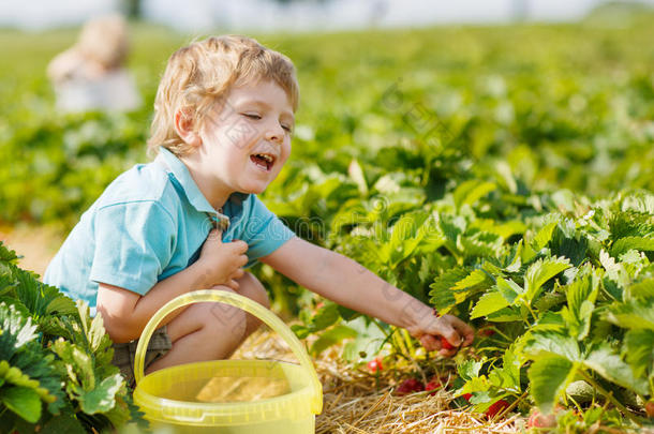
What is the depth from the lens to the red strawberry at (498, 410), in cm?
129.0
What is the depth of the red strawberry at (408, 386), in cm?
140.9
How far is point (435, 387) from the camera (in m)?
1.39
